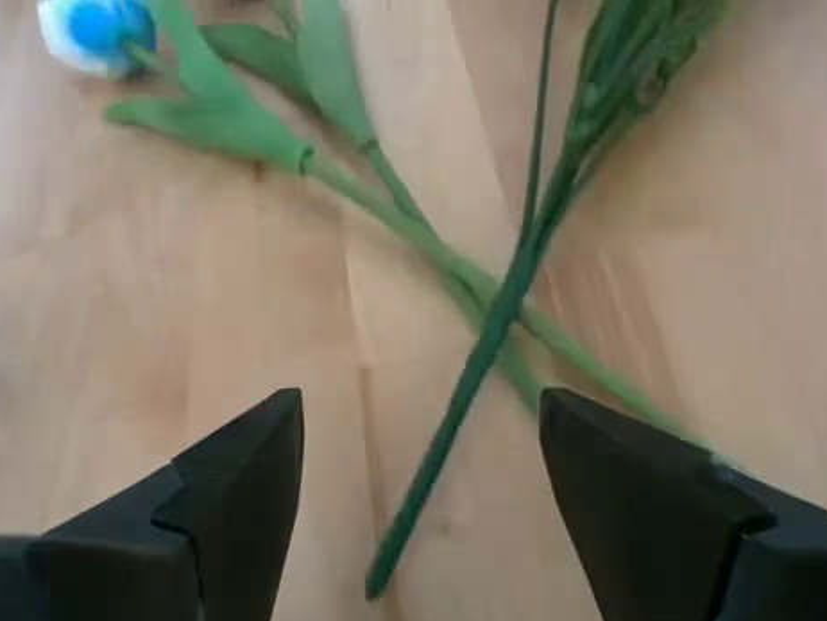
The TCP, moving up or down in the tool frame to center on the broad green leaf at pixel (235, 129), needs to go 51 millimetres up.
Horizontally, the broad green leaf at pixel (235, 129) is offset from the gripper to the left.
Looking down the gripper's axis, the fingertips are behind the broad green leaf at pixel (235, 129) by 97 millimetres.
